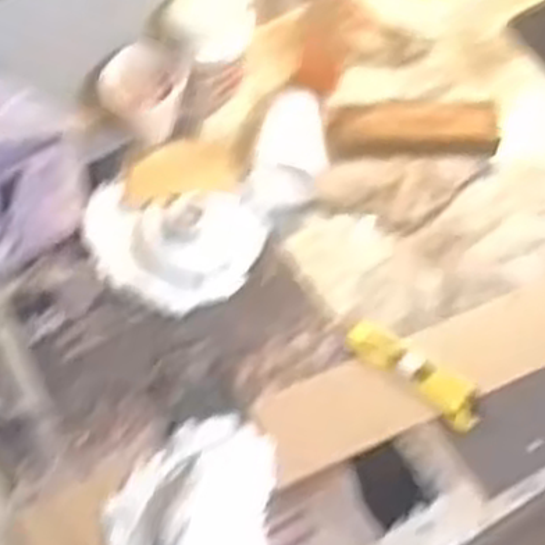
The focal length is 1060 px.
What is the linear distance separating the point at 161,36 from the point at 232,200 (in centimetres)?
17.8

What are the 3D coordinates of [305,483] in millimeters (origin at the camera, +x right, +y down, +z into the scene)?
(30, 188, 953)

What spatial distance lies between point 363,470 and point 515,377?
0.564ft

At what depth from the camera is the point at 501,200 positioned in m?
1.100

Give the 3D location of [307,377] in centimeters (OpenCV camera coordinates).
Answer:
(3.4, 9.9, 100.2)

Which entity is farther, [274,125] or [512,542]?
[512,542]

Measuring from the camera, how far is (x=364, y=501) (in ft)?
3.105

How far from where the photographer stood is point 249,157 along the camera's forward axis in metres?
1.074

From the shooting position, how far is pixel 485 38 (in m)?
1.163

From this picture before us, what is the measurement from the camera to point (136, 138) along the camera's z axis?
109.0cm

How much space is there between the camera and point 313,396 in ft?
3.245

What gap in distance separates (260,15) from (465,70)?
0.236 metres

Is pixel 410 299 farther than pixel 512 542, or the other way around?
pixel 512 542

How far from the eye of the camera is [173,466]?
0.943 meters

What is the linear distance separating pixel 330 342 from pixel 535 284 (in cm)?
21.9

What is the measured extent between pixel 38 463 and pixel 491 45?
654 millimetres

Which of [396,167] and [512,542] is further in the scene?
[512,542]

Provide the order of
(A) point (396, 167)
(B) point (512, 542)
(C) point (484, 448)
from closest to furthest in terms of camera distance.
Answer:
(C) point (484, 448), (A) point (396, 167), (B) point (512, 542)

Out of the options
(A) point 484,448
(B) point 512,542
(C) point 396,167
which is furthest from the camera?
(B) point 512,542

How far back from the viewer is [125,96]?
1.038 m

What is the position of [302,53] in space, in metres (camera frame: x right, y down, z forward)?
(0.032, -0.233, 1.122)

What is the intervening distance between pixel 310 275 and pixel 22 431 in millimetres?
308

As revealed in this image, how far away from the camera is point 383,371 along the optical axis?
39.43 inches
